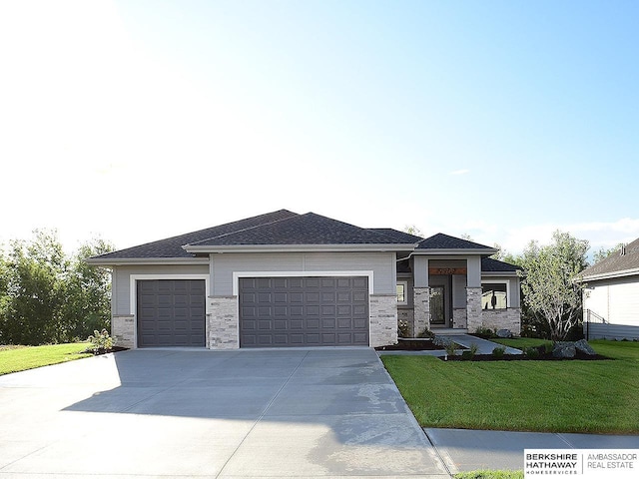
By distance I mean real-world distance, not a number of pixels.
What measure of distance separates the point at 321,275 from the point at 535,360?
6776mm

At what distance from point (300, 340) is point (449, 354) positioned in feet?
16.4

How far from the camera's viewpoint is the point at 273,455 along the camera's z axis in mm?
5969

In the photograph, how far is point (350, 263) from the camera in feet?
56.7

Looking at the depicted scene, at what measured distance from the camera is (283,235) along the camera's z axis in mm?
17750

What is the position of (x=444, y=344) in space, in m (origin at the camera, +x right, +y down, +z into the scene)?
(4.00, 3.36, 17.06)

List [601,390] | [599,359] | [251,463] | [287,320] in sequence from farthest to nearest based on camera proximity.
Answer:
[287,320], [599,359], [601,390], [251,463]

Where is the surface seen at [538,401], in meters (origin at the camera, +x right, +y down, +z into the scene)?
(3.45, 2.56, 8.43)

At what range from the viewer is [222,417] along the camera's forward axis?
308 inches

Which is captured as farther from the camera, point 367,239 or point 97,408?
point 367,239

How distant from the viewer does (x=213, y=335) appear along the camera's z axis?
1750 cm

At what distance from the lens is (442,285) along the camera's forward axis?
87.0ft

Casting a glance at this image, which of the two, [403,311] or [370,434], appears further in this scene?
[403,311]

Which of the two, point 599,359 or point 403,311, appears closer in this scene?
point 599,359

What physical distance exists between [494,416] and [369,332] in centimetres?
998

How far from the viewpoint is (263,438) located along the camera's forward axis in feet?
21.8

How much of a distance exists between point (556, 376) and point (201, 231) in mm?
14986

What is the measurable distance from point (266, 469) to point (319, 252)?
39.2ft

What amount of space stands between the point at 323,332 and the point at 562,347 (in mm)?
7047

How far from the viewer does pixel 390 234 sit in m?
21.5

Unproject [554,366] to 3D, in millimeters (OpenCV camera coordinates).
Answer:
(5574, 3018, 12680)

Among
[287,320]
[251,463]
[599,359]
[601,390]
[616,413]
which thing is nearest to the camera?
[251,463]

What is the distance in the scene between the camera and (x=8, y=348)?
2136 cm
